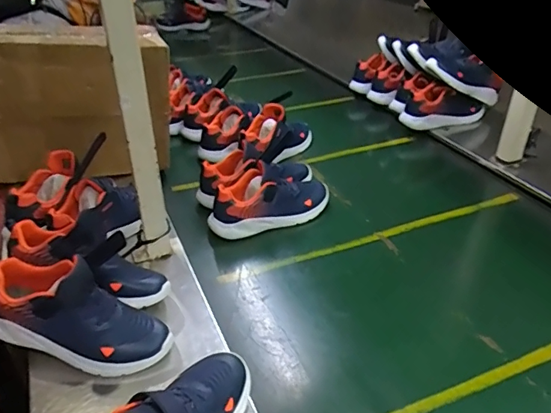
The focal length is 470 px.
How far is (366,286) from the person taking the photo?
2.784 feet

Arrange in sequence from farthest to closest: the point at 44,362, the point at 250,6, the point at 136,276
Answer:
the point at 250,6, the point at 136,276, the point at 44,362

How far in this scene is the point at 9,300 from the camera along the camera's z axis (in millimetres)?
624

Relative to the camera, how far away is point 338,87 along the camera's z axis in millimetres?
1946

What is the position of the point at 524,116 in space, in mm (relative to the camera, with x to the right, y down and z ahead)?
(577, -208, 1112)

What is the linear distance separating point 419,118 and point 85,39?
86.7 cm

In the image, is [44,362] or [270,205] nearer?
[44,362]

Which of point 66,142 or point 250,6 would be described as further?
point 250,6

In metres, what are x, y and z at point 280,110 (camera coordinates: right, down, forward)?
(0.014, -0.243, 1.208)

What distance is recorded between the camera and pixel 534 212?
107.1 cm

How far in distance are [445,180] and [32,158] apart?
108.6cm

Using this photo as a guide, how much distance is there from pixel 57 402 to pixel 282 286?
39.6 cm

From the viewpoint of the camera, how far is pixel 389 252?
923 mm

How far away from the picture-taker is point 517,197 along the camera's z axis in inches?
43.16

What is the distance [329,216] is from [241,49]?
5.841 feet

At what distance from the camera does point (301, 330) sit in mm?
766

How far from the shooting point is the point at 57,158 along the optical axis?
877mm

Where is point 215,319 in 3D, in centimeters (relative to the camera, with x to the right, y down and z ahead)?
(-9.5, 17.8, 74.3)

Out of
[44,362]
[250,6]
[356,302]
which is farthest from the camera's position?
[250,6]

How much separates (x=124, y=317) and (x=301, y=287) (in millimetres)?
315

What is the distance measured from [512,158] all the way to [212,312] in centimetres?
83.6

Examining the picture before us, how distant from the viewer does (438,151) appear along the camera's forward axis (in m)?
1.377

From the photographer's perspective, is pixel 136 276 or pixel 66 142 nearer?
pixel 136 276
